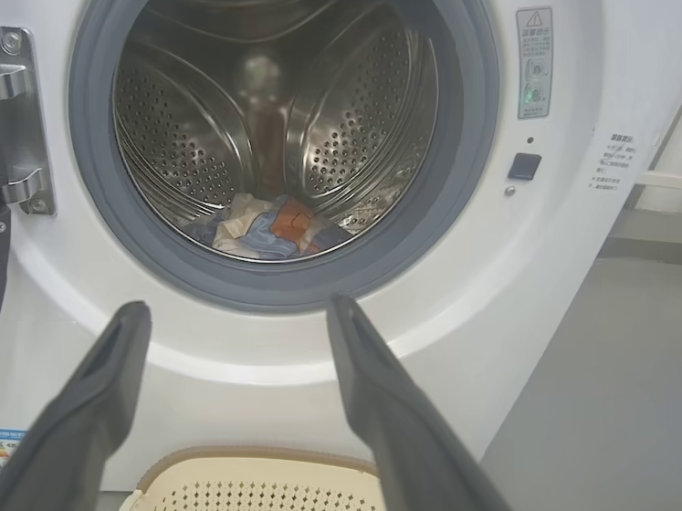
Q1. Say the depth of point 616,66.
A1. 337 mm, roughly.

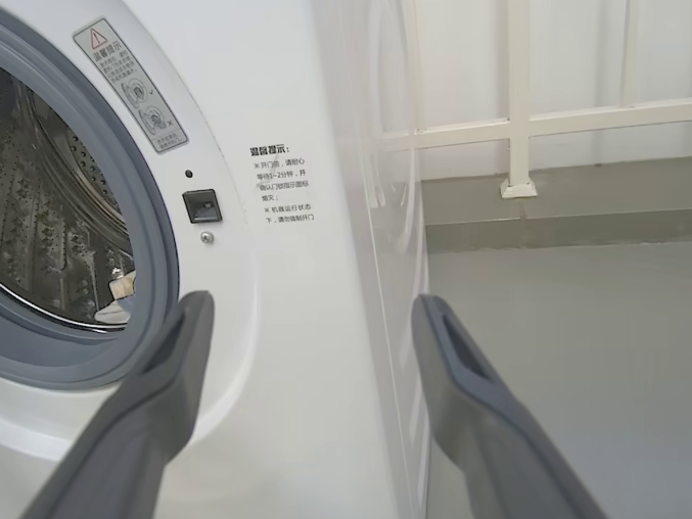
Q2. Say the depth of point 647,367.
A2. 734 mm, roughly.

